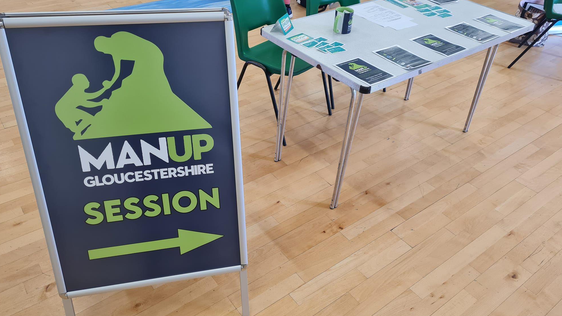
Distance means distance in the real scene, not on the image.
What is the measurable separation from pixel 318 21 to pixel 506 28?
1.08 meters

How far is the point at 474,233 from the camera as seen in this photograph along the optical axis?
2208 millimetres

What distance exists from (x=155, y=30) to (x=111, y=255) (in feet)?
2.56

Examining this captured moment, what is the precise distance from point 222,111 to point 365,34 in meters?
1.32

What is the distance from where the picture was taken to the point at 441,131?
116 inches

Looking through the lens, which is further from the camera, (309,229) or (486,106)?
(486,106)

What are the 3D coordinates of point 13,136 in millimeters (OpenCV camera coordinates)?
(-1717, -140, 2711)

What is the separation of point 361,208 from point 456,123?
1195 mm

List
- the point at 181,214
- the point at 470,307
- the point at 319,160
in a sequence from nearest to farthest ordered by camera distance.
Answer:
the point at 181,214 < the point at 470,307 < the point at 319,160

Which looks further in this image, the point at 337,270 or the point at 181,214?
the point at 337,270

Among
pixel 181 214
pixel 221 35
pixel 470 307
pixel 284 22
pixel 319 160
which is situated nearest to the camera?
pixel 221 35

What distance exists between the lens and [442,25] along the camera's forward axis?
8.06 ft

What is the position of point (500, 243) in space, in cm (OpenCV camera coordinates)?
(111, 44, 216)

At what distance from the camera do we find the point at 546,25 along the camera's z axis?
4.14 m

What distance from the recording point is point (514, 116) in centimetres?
313

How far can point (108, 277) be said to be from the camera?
149cm

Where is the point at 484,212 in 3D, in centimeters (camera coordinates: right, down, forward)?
(111, 30, 233)

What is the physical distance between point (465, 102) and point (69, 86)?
292cm

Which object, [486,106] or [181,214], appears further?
[486,106]

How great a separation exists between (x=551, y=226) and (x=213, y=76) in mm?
2013

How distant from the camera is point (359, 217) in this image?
2.28 meters

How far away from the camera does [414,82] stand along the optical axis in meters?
3.55

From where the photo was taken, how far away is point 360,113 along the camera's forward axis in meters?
3.12
